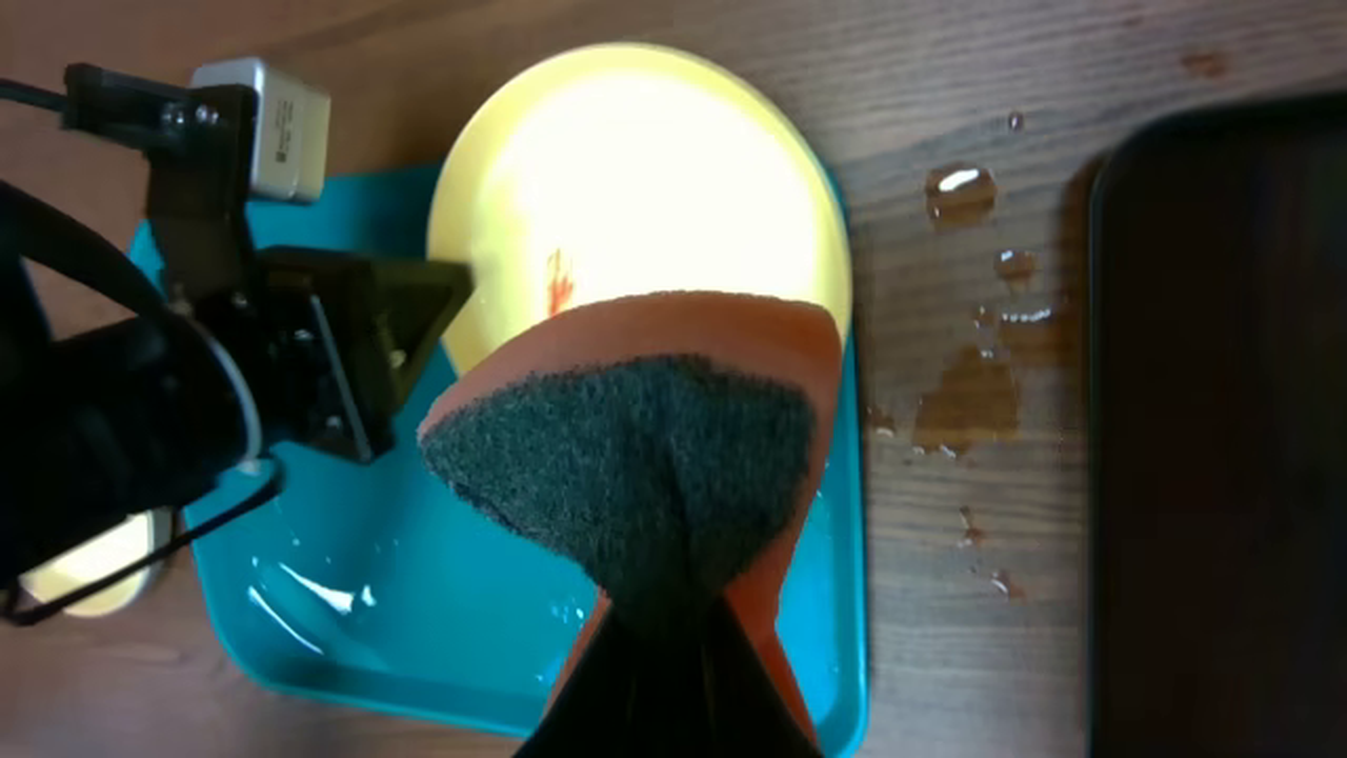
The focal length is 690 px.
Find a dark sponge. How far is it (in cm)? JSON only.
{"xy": [634, 462], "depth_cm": 8.2}
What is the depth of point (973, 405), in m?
0.275
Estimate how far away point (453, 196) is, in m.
0.300
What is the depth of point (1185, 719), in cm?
27.0
